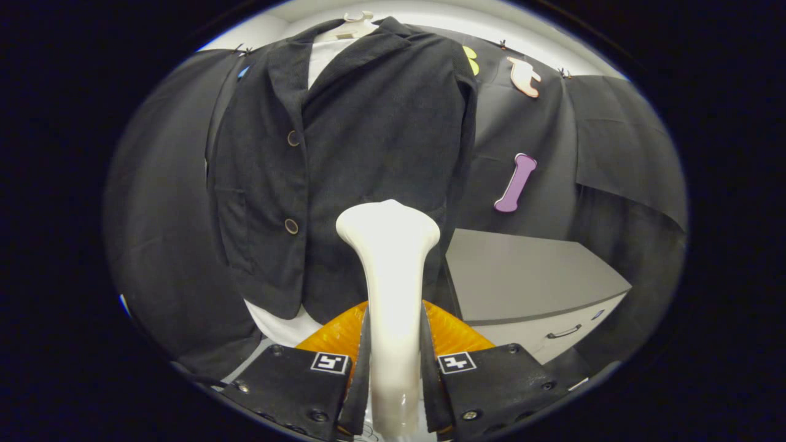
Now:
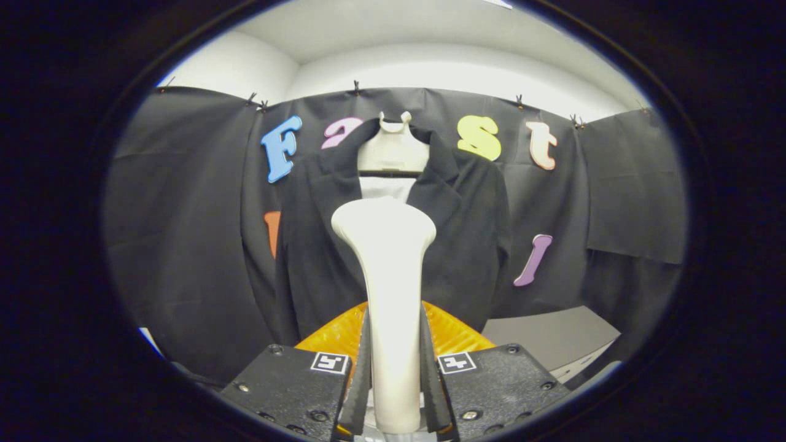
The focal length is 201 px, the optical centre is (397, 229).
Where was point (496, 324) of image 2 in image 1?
[468, 238]
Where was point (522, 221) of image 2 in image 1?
[501, 134]
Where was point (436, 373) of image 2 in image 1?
on the gripper
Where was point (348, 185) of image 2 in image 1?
[301, 45]
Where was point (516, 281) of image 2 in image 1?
[496, 203]
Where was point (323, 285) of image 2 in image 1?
[248, 127]
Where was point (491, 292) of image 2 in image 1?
[455, 127]
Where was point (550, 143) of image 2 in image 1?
[533, 78]
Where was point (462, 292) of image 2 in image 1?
[413, 120]
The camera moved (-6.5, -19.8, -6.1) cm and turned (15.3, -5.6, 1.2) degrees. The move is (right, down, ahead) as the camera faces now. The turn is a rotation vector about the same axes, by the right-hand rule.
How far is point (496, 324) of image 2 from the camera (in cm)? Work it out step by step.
In image 1: (468, 238)
Lens distortion: too large to triangulate
Estimated depth ~ 50.5 cm
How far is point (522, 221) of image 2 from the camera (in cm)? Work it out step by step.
In image 1: (501, 134)
Lens distortion: too large to triangulate
Estimated depth ~ 70.0 cm
